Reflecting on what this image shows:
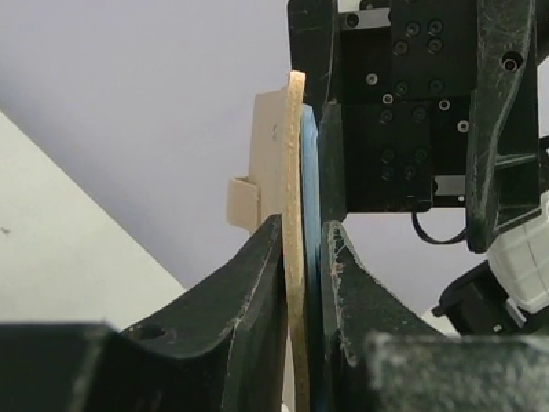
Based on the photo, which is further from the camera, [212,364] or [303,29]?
[303,29]

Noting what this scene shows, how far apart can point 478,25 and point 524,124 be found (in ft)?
0.146

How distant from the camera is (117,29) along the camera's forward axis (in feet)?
2.795

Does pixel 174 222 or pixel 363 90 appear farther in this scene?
pixel 174 222

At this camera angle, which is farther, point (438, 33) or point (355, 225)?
point (355, 225)

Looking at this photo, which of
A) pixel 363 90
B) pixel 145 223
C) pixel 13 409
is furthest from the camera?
pixel 145 223

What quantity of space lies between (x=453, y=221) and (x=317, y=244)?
752mm

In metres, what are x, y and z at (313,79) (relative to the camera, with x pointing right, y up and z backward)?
(0.016, 0.053, -0.222)

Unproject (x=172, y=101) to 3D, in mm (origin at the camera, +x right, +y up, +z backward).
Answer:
(-158, 164, -855)

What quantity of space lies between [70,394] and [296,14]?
0.221 meters

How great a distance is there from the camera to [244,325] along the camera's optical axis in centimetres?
8.1

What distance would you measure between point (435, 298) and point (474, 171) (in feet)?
2.322

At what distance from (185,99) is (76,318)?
0.359 m

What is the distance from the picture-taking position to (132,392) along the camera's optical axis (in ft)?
0.151

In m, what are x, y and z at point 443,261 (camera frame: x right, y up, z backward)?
(0.261, -0.085, -0.821)

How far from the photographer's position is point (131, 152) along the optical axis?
2.906 ft

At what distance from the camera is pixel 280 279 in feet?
0.408

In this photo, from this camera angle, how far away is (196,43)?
2.719 ft

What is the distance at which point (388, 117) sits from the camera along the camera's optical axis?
239 mm

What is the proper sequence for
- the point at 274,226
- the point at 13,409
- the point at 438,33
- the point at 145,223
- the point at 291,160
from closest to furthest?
the point at 13,409 < the point at 291,160 < the point at 274,226 < the point at 438,33 < the point at 145,223

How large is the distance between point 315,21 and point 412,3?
1.70 inches

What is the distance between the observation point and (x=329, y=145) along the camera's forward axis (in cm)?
20.7

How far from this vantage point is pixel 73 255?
29.80 inches
